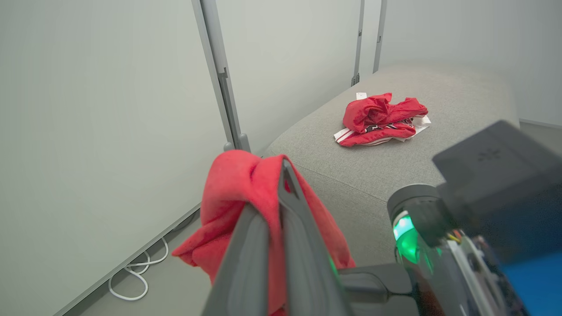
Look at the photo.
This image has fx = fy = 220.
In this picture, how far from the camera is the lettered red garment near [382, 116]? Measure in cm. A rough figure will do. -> 45
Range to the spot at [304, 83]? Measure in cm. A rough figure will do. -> 107
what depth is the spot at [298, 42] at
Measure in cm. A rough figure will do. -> 94
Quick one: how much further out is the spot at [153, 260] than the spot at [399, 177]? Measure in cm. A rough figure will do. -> 29
